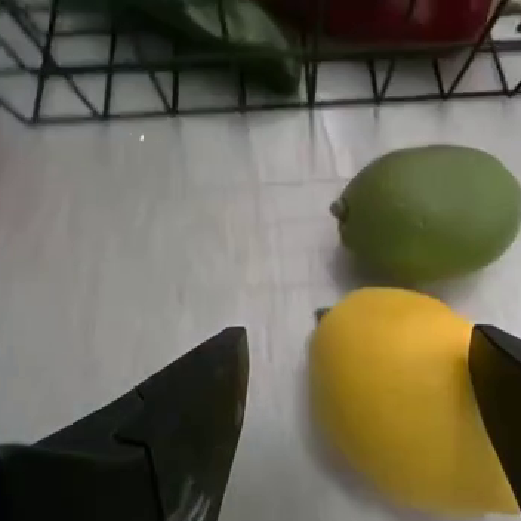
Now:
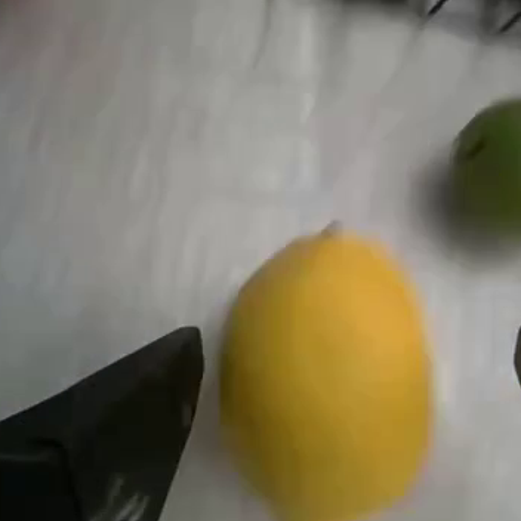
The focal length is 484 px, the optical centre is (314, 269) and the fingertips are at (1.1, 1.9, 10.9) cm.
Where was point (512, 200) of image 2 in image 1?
[396, 247]
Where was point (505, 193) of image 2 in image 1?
[387, 242]
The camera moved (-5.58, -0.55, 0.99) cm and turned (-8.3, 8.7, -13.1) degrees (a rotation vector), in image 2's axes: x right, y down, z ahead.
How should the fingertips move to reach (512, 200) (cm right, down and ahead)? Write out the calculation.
Match in image 1: (396, 247)
Lens distortion: small
Without the rotation = (396, 247) rotated by (8.3, -8.7, 13.1) degrees = (334, 188)
Parallax in x = 334 − 512 = -178 px
Pixels from centre = 334 − 314 = 20 px
Depth = (focal length × move right − pixels from centre × move ahead) / parallax = (484 × (-5.58) − 20 × 0.99) / (-178) = (-2700.72 − 19.8) / (-178) = -2720.52 / (-178) = 15.3 cm
Right of the camera = (x − centre x) × depth / focal length = (512 − 314) × 15.3 / 484 = 6.3 cm
Down from the camera = (y − centre y) × depth / focal length = (200 − 269) × 15.3 / 484 = -2.2 cm
Offset = (right, down, depth) − fingertips = (6.3, -2.2, 15.3) − (1.1, 1.9, 10.9) = (5.2, -4.1, 4.4) cm
Between the fingers? no
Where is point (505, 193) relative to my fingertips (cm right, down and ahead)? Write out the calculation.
Match in image 1: (387, 242)
Lens distortion: small
Without the rotation = (387, 242) rotated by (8.3, -8.7, 13.1) degrees = (326, 181)
Parallax in x = 326 − 505 = -179 px
Pixels from centre = 326 − 314 = 12 px
Depth = (focal length × move right − pixels from centre × move ahead) / parallax = (484 × (-5.58) − 12 × 0.99) / (-179) = (-2700.72 − 11.88) / (-179) = -2712.6 / (-179) = 15.2 cm
Right of the camera = (x − centre x) × depth / focal length = (505 − 314) × 15.2 / 484 = 6.0 cm
Down from the camera = (y − centre y) × depth / focal length = (193 − 269) × 15.2 / 484 = -2.4 cm
Offset = (right, down, depth) − fingertips = (6.0, -2.4, 15.2) − (1.1, 1.9, 10.9) = (4.9, -4.3, 4.3) cm
Between the fingers? no
